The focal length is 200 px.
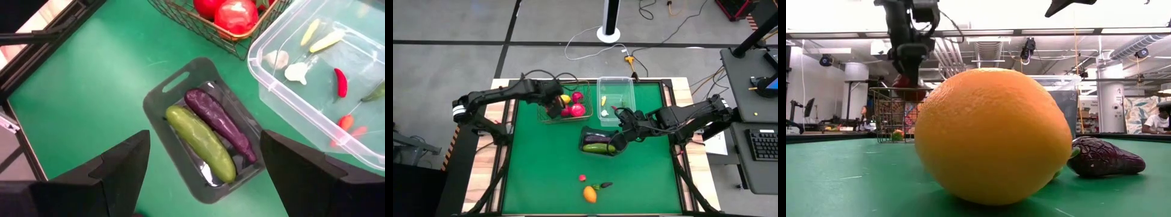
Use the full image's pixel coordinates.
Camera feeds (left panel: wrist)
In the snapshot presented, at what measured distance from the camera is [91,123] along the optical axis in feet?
1.463

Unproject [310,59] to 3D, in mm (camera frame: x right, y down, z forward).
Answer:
(216, -89, 358)

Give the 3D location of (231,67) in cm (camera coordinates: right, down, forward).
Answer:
(7.8, -8.1, 39.5)

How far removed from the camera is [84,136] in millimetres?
441

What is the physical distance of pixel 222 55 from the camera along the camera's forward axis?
407mm

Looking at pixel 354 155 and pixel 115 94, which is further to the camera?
pixel 115 94

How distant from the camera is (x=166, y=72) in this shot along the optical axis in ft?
1.408

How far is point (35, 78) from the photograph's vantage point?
21.31 inches

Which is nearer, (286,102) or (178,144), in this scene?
(286,102)

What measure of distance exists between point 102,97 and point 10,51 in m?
0.403

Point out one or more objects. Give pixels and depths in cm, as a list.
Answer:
- dark tray (165, 99): 36.1 cm

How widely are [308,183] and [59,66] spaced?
0.621 m

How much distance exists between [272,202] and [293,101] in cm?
19.2

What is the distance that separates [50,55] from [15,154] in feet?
0.903

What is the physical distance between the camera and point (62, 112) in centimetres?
47.9

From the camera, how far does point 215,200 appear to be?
0.263m

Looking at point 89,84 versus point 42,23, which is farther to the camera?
point 42,23

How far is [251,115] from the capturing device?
1.181ft
